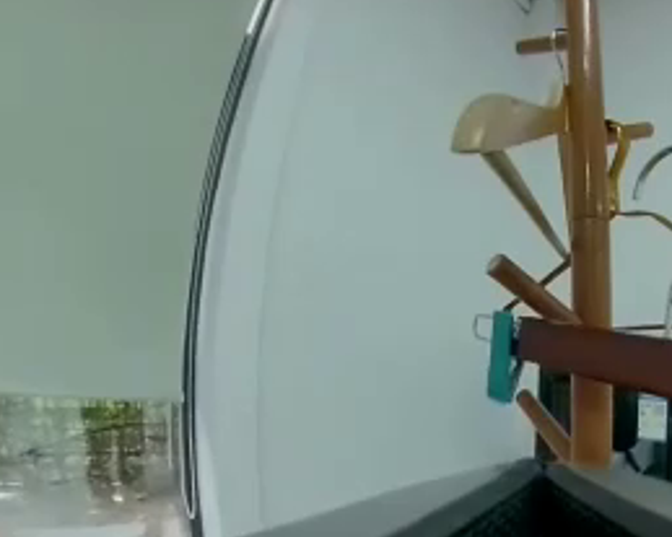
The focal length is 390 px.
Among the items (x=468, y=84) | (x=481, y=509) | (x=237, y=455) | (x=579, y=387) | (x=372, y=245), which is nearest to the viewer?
(x=481, y=509)

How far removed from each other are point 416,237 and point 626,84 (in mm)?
1002

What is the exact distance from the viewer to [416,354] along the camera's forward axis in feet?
3.62

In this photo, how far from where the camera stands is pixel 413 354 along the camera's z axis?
43.19 inches

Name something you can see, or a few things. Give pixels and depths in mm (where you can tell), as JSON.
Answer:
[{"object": "coat stand", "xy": [582, 131], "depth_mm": 260}, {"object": "dark red clothes hanger", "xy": [657, 367]}]

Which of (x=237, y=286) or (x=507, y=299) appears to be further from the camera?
(x=507, y=299)

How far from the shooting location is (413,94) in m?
1.17

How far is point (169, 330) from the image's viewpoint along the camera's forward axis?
3.431 ft

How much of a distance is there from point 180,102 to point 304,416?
84.8 cm

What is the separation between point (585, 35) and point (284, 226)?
77.5 centimetres

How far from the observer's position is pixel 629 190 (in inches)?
40.86

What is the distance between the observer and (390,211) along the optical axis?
3.618 feet

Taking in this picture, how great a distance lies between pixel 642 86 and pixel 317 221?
1222 millimetres

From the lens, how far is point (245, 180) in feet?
3.03

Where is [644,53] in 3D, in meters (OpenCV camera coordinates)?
(1.053, -0.852, 1.023)

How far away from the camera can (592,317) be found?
238 millimetres

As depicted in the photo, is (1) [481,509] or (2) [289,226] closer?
(1) [481,509]

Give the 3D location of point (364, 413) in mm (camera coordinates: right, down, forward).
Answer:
(56, 374, 1014)
